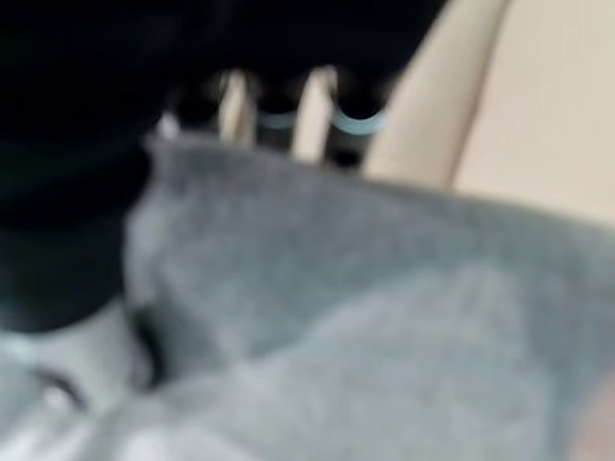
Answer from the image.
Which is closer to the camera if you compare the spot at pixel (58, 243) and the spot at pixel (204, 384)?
The spot at pixel (58, 243) is nearer.
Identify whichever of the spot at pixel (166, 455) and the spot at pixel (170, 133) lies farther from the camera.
Probably the spot at pixel (170, 133).
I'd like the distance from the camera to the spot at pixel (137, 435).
81 millimeters.
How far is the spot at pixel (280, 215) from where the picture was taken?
Approximately 98 millimeters.
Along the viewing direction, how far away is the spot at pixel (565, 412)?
I'd say 90 millimeters.
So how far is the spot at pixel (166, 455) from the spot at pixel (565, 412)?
Looks like 81 millimeters.
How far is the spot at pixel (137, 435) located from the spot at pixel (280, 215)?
Roughly 58 millimeters in a straight line.
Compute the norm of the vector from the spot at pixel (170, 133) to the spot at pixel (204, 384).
Roughly 66 millimeters.
